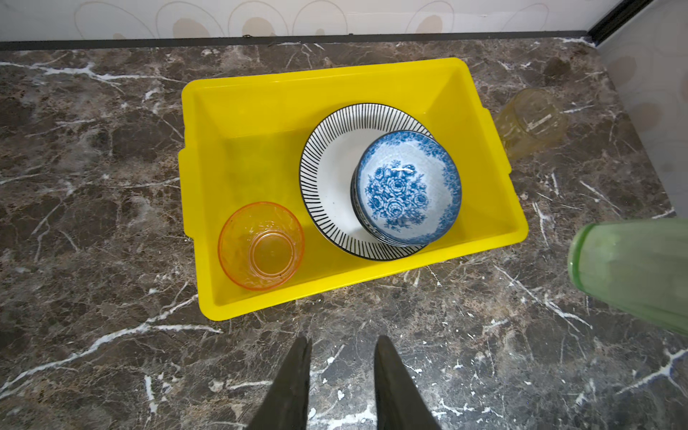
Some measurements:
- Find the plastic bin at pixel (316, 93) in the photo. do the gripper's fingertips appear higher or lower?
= lower
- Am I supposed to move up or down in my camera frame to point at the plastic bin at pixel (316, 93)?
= up
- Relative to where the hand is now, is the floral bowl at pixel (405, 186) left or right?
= right
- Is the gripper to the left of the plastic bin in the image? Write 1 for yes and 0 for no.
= 0
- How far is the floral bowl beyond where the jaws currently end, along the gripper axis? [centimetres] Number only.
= 21.9
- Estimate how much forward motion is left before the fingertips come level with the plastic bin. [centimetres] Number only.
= 28.8
